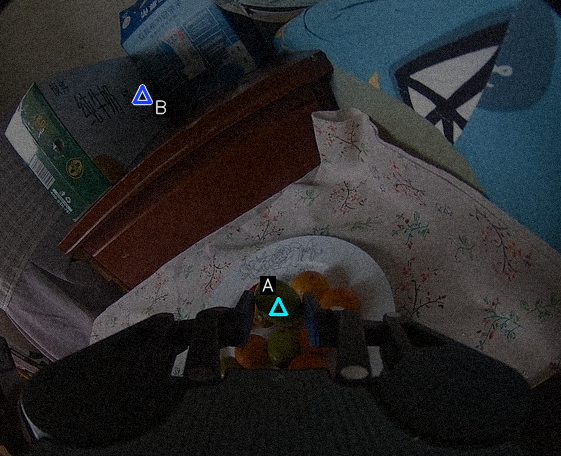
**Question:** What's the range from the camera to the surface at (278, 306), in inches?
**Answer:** ~5.4 inches.

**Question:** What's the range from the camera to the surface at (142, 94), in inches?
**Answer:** ~16.9 inches.

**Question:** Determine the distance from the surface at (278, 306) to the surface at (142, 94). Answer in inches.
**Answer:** ~20.5 inches.

